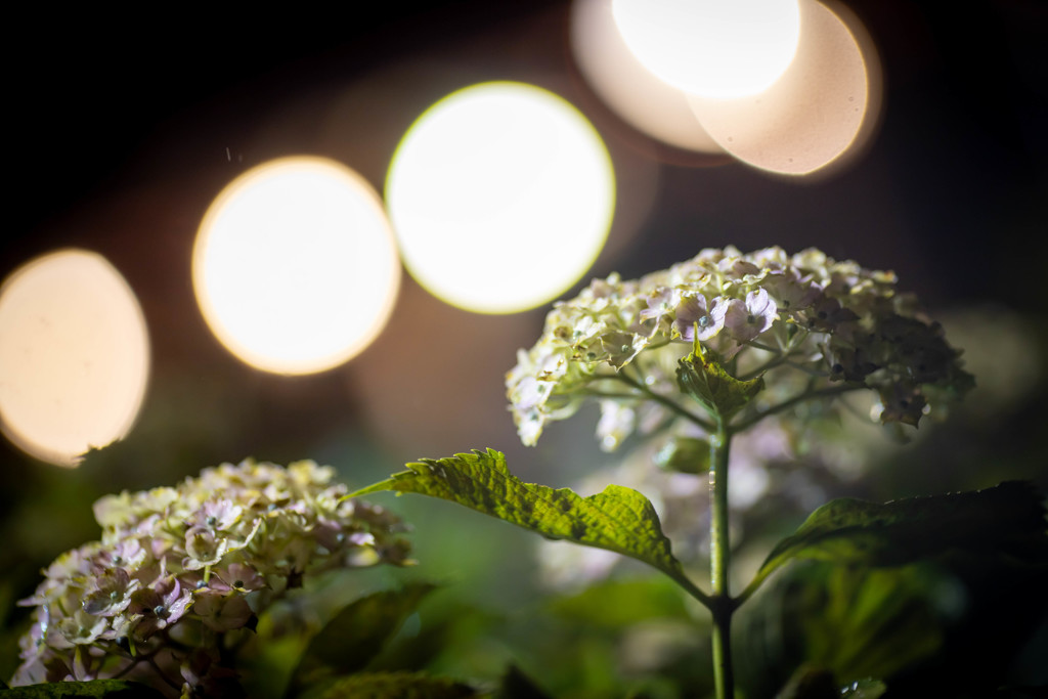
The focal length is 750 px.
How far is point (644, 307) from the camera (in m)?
0.27
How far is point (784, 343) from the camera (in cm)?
26.9
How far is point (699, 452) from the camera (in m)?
0.29
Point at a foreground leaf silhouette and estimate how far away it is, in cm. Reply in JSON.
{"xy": [544, 509], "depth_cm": 24.0}
